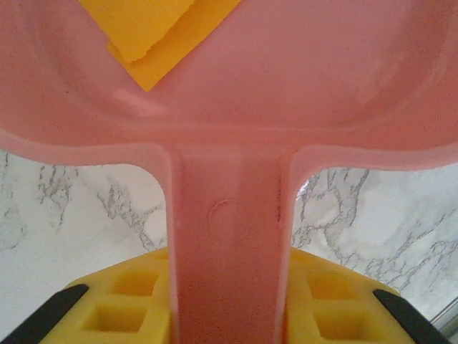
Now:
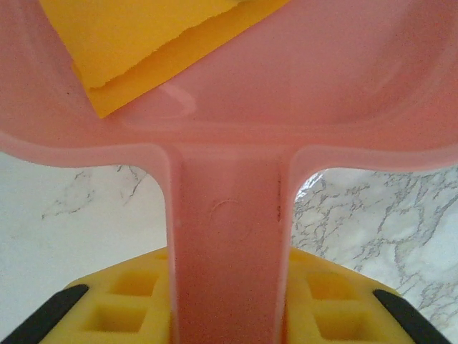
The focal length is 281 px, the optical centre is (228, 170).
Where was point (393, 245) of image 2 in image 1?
[321, 230]
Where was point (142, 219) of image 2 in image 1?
[77, 244]
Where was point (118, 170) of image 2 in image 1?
[41, 202]
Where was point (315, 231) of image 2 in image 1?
hidden
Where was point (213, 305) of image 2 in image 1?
moved
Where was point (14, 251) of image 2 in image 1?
out of view
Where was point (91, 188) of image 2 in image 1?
[22, 222]
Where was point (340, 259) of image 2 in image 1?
hidden
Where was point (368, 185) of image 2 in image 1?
hidden
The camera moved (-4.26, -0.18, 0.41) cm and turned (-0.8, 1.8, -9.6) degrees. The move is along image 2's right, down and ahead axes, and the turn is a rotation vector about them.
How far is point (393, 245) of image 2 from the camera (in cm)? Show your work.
Match in image 1: (321, 230)
Lens distortion: small
With the camera's turn undone = (321, 230) rotated by (0.8, -1.8, 9.6) degrees = (300, 239)
Parallax in x = 300 - 393 = -93 px
Pixels from centre = 300 - 228 = 72 px
Depth = (focal length × move right - pixels from centre × move ahead) / parallax = (281 × (-4.26) - 72 × 0.41) / (-93) = (-1197.06 - 29.52) / (-93) = -1226.58 / (-93) = 13.2 cm
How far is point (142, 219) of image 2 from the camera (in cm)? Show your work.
Match in image 1: (77, 244)
Lens distortion: small
With the camera's turn undone = (77, 244) rotated by (0.8, -1.8, 9.6) degrees = (56, 214)
Parallax in x = 56 - 142 = -86 px
Pixels from centre = 56 - 228 = -172 px
Depth = (focal length × move right - pixels from centre × move ahead) / parallax = (281 × (-4.26) - (-172) × 0.41) / (-86) = (-1197.06 - (-70.52)) / (-86) = -1126.54 / (-86) = 13.1 cm
